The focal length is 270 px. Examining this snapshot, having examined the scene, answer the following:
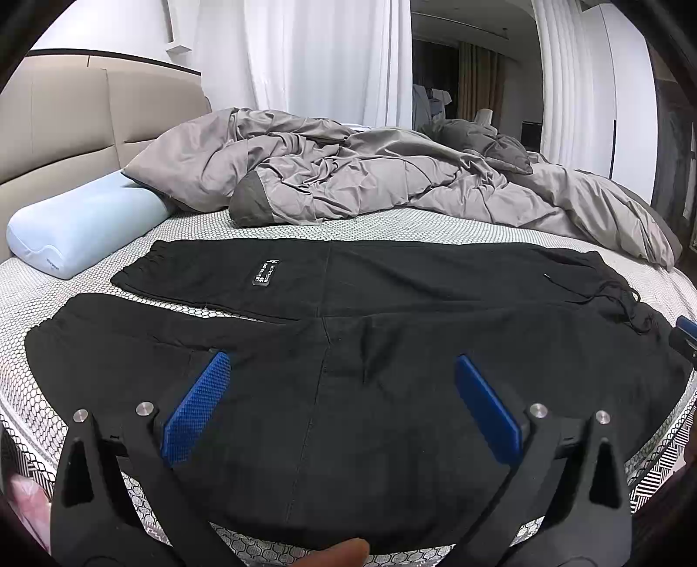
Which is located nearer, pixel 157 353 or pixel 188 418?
pixel 188 418

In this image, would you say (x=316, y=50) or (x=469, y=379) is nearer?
(x=469, y=379)

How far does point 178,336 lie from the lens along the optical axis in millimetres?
286

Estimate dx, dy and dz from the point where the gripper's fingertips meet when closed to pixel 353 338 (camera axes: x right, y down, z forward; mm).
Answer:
(14, 28, 161)

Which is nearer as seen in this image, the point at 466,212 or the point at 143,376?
the point at 143,376

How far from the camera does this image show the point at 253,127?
0.817 metres

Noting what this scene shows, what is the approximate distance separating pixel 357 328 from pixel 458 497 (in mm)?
210

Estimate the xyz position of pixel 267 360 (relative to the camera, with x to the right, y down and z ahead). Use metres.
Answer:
(-0.075, 0.081, 0.261)

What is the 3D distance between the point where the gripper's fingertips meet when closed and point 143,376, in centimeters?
24.7

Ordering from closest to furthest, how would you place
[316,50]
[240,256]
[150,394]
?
[150,394]
[240,256]
[316,50]

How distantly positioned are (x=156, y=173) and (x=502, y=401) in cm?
85.8

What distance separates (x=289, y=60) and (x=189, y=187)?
1905mm

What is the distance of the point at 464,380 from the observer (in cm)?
10.1

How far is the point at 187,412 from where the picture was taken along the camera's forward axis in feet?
0.239

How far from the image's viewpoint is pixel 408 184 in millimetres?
675

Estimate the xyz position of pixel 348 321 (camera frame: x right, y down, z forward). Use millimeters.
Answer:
(9, 48, 314)

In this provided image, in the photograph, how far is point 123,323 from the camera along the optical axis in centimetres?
28.9

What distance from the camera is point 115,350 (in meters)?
0.247

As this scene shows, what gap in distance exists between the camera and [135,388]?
0.685 ft

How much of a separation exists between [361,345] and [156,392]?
0.227m

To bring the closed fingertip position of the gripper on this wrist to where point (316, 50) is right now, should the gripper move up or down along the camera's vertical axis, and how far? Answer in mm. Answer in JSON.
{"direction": "up", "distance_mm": 1984}

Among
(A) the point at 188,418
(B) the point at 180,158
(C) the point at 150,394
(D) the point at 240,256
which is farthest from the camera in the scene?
(B) the point at 180,158

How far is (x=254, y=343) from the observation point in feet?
0.930

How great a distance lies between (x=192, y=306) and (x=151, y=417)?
1.043 ft

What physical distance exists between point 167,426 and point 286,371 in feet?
0.642

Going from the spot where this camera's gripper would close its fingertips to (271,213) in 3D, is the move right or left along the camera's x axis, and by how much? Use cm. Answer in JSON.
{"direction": "left", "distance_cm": 16.2}

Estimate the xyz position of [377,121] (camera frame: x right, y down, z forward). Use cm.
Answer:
(33.6, -143.9, 211.9)
